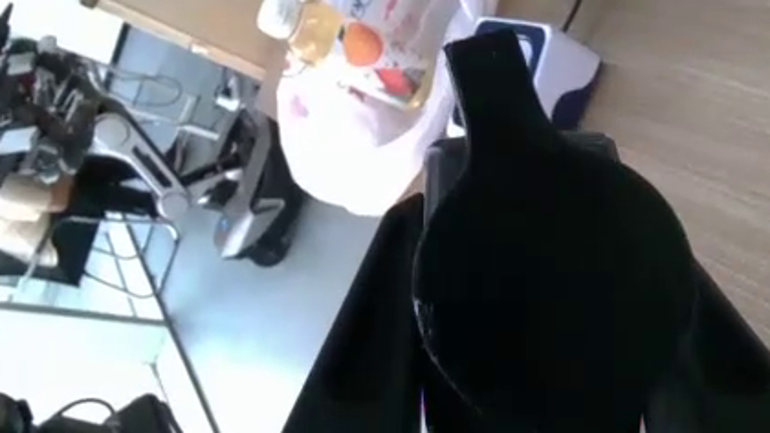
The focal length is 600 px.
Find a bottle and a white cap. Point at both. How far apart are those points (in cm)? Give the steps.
Bottle: at (334, 41), depth ≈ 55.3 cm
White cap: at (277, 19), depth ≈ 53.3 cm
Difference across the image ≈ 4.8 cm
Depth difference = 55.3 - 53.3 = 2.0 cm
Total distance = sqrt(difference across the image^2 + depth difference^2) = sqrt(4.8^2 + 2.0^2) = 5.2 cm
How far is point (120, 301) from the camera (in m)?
3.091
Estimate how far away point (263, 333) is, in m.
2.280
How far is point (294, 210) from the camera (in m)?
2.209
